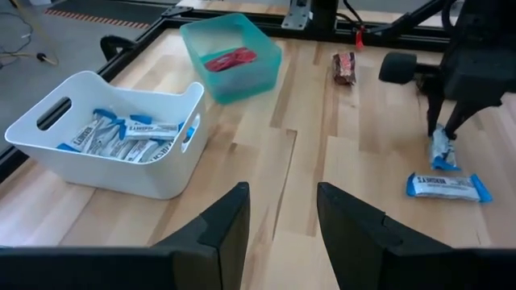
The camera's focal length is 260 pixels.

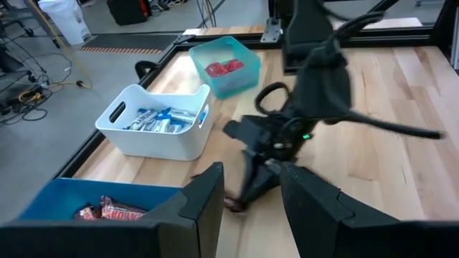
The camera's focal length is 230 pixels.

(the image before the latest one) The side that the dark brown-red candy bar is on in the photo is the right.
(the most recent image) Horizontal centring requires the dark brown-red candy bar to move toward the right.
